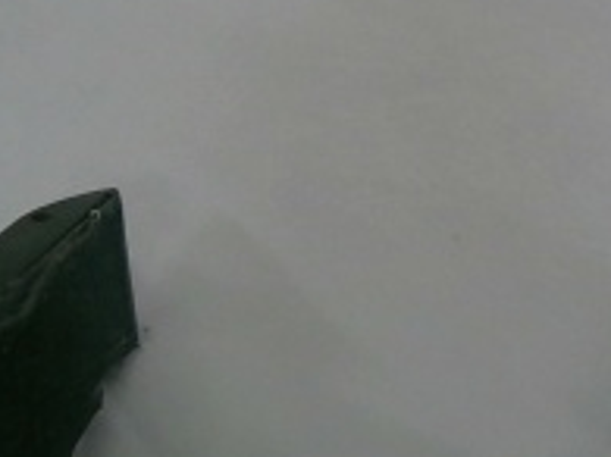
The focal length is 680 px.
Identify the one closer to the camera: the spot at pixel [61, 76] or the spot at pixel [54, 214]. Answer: The spot at pixel [54, 214] sits closer.
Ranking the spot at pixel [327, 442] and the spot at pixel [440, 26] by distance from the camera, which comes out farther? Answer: That would be the spot at pixel [440, 26].
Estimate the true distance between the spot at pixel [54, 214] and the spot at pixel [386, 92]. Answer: It's about 6.0 cm.
